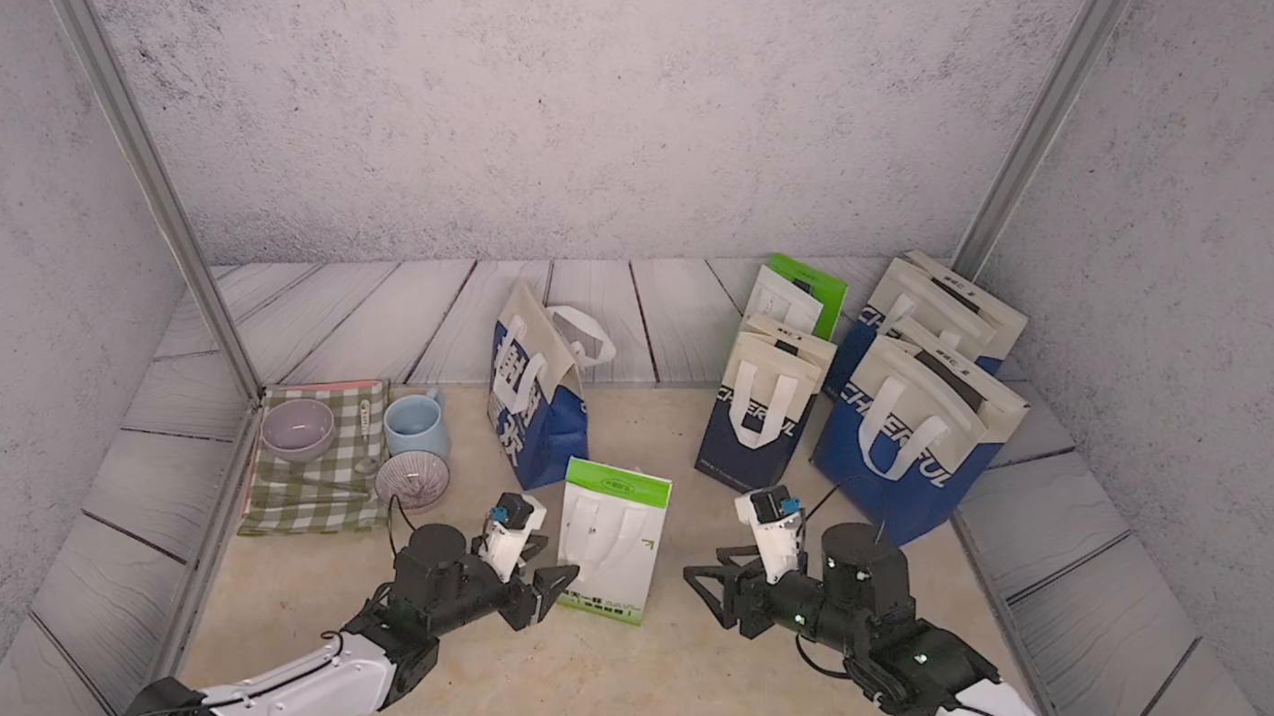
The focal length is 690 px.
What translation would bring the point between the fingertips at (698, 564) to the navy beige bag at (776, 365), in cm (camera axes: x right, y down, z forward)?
13.5, -24.0, 13.4
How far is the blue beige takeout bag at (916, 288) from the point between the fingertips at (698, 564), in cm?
57.3
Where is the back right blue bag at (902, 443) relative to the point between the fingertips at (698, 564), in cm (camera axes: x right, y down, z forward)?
32.0, -13.6, 16.9
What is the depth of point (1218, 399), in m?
0.69
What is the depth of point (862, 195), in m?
1.00
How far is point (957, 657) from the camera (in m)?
0.56
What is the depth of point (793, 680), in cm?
89.5
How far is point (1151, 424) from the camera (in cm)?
76.6
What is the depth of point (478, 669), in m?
0.91
